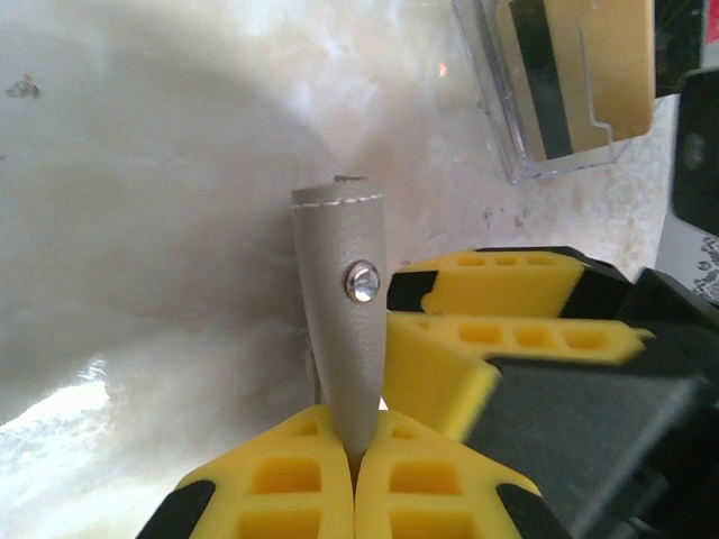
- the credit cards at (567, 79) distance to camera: 20 centimeters
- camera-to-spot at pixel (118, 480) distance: 12 centimeters
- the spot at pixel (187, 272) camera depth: 12 centimeters
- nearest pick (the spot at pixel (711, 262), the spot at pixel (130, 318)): the spot at pixel (130, 318)
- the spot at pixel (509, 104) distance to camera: 22 centimeters
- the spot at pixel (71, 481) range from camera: 11 centimeters
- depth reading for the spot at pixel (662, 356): 9 centimeters
